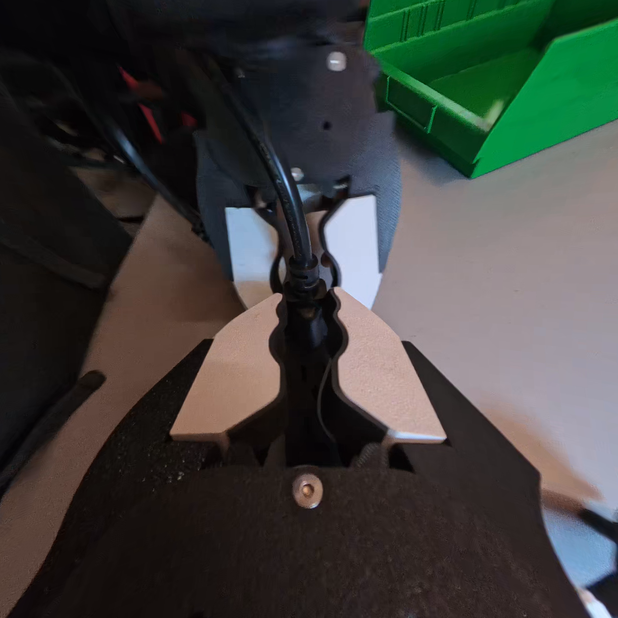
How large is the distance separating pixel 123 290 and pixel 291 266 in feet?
0.62

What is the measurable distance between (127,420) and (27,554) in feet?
0.56

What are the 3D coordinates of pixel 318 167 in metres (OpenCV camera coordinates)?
(0.004, -0.064, 0.117)

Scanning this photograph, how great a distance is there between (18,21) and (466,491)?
421mm

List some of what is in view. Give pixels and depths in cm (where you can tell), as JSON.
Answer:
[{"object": "green bin", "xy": [501, 100]}, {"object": "tabletop", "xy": [501, 301], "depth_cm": 19.3}, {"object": "black cord", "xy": [294, 214]}, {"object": "black plug", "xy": [309, 329], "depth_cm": 14.2}]

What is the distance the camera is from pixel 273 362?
0.08 m

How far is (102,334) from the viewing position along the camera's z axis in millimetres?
209

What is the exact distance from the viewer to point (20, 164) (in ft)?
0.60

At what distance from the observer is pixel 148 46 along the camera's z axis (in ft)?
0.66

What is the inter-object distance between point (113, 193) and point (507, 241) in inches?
71.05

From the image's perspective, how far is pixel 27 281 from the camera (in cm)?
16.5

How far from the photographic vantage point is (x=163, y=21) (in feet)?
0.14

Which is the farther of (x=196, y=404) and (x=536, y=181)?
(x=536, y=181)

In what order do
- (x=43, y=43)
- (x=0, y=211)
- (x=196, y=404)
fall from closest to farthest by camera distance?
(x=196, y=404), (x=0, y=211), (x=43, y=43)

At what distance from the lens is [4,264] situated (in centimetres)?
15.5

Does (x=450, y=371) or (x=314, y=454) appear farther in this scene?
(x=450, y=371)

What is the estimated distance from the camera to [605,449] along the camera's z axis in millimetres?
145

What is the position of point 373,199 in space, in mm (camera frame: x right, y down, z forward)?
(31, -53, 126)
